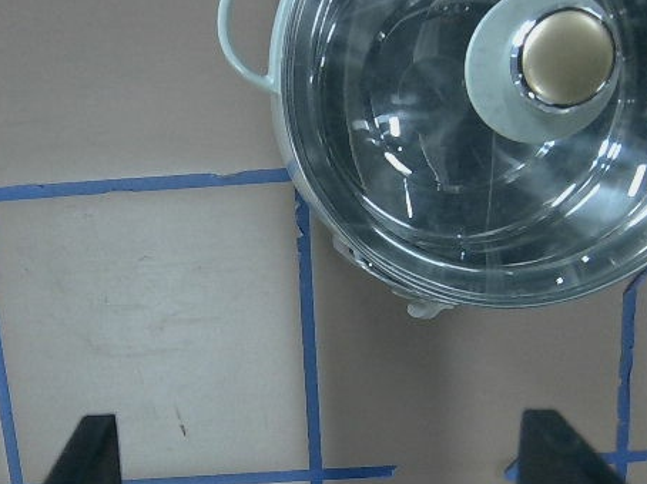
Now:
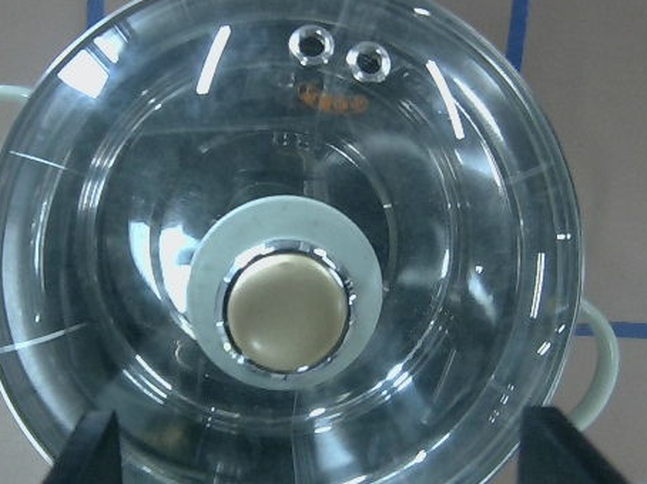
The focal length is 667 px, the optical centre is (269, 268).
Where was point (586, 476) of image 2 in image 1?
on the gripper
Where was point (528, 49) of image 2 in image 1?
out of view
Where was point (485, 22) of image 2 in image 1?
out of view
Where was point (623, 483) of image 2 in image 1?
on the gripper
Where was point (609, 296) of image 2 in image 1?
out of view
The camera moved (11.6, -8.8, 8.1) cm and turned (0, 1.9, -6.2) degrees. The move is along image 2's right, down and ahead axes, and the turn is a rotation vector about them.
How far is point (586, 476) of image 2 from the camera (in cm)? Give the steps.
Match in image 1: it moves with the camera, so can't triangulate
Depth by eye ~ 11.4 cm
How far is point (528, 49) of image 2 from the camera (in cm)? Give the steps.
Match in image 1: out of view, so can't triangulate
Depth by eye ~ 36.5 cm
